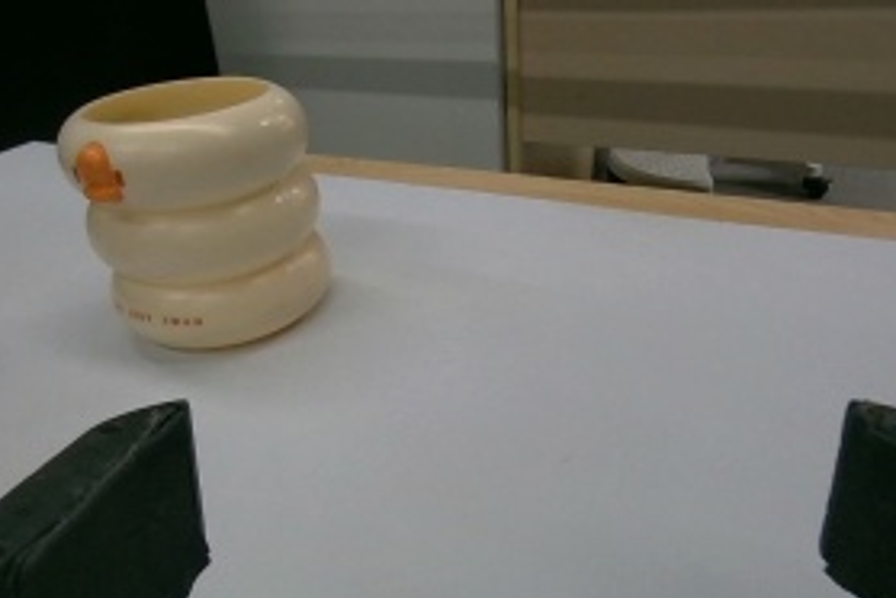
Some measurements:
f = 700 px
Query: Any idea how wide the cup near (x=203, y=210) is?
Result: 3.8 in
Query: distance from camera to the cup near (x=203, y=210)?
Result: 11.0 in
